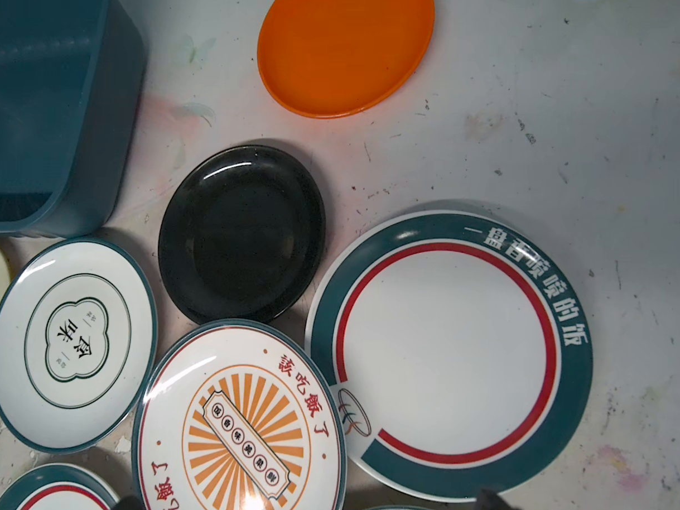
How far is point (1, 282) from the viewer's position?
36.1 cm

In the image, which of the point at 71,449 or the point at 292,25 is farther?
the point at 292,25

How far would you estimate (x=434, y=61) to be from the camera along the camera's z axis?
1.118 feet

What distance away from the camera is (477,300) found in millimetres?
277

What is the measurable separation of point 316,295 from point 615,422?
0.21 meters

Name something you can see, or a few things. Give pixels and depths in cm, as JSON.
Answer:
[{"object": "teal-banded plate", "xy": [447, 352], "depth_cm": 27.1}]

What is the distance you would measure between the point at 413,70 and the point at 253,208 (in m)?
0.17

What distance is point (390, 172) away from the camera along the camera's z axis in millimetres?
321

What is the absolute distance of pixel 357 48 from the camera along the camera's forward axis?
354 millimetres

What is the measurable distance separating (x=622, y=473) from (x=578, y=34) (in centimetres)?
29.3

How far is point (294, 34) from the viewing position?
1.191 feet

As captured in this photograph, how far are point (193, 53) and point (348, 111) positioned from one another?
193 millimetres

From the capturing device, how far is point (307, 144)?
13.48 inches

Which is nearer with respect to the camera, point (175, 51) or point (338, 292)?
point (338, 292)

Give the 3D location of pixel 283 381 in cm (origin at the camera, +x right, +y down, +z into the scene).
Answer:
(-4.3, 9.0, 27.2)

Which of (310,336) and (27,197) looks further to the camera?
(27,197)

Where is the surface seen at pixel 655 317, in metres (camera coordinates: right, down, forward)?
(0.200, 0.039, 0.261)

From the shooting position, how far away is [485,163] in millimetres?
309
